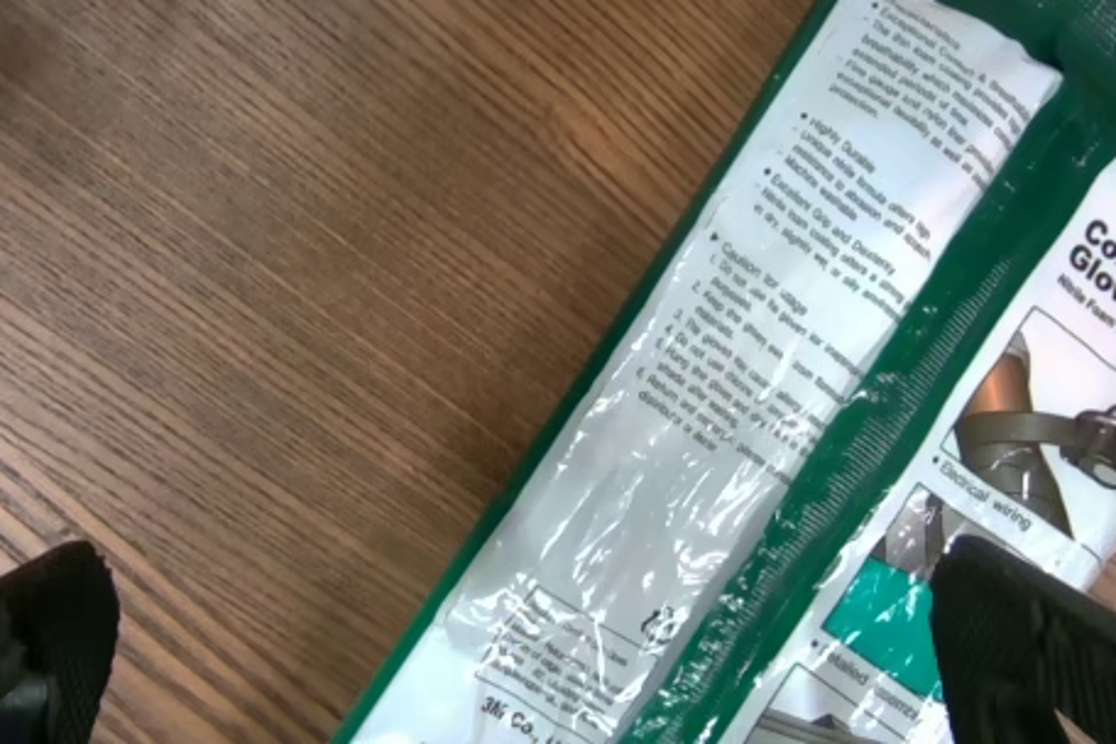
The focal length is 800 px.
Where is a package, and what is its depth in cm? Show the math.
Position in the image: (948, 307)
Edge pixels: (646, 277), (1097, 572)
Span in pixels = √((1097 - 646)² + (572 - 277)²) = 539 px
Physical span ≈ 12.1 cm
Depth = focal length · physical span / span in pixels = 800 · 12.1 / 539 = 18.0 cm
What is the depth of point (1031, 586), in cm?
7.7
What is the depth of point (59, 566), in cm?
8.2
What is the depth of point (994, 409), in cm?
17.5
